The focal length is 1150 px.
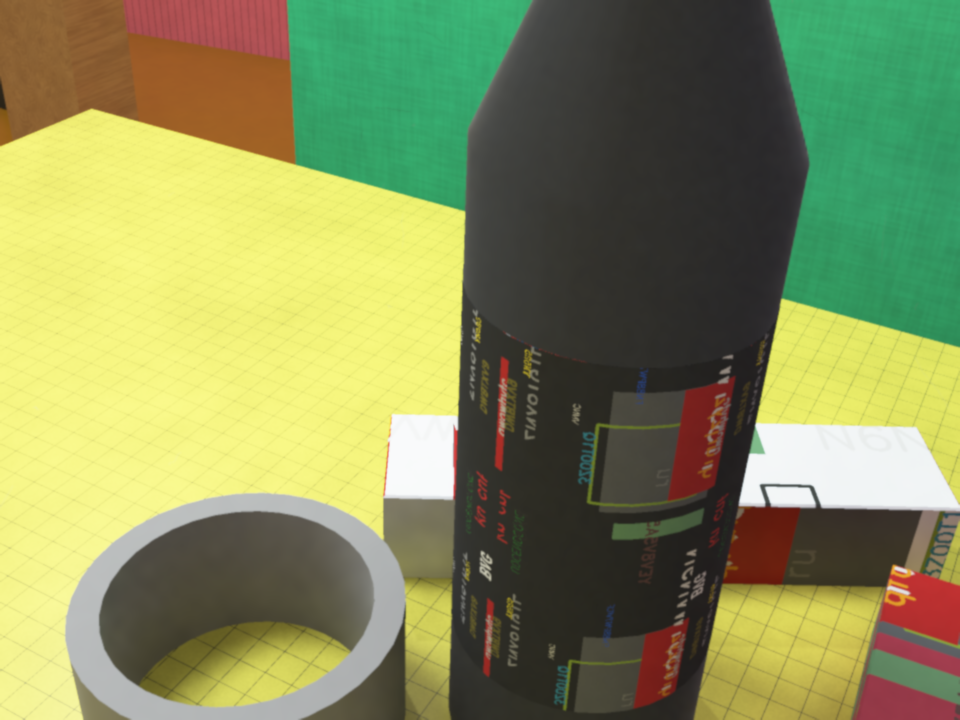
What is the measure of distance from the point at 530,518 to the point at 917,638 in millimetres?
144

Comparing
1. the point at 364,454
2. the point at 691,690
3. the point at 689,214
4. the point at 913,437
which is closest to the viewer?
the point at 689,214

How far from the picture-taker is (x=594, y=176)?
0.23 m

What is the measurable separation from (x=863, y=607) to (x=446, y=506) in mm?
149

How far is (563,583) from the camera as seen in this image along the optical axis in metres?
0.28

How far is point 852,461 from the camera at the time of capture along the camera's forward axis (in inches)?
16.01

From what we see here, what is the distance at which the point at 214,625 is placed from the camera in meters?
0.38

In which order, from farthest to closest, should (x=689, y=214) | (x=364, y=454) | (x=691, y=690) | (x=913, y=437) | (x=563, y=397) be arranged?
(x=364, y=454)
(x=913, y=437)
(x=691, y=690)
(x=563, y=397)
(x=689, y=214)

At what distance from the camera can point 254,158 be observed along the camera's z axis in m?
0.70

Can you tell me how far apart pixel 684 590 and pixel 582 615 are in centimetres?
2.7

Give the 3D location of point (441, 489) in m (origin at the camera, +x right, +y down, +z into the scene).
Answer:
(-0.013, 0.043, 0.385)

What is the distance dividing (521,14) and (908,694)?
24.27 inches

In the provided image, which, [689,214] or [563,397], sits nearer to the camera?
[689,214]

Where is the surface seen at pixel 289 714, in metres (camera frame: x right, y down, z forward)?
(-0.048, 0.090, 0.292)

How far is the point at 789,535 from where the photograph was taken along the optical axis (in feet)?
1.29

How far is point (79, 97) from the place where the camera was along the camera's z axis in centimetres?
187.6

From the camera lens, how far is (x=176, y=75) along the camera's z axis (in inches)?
136.71

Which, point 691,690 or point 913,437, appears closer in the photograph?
point 691,690

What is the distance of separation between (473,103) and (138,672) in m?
0.61

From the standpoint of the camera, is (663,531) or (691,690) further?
(691,690)

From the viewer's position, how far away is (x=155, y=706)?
0.29m

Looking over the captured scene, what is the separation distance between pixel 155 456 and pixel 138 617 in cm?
11.5

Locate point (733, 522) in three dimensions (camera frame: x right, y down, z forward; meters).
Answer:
(0.065, 0.042, 0.297)
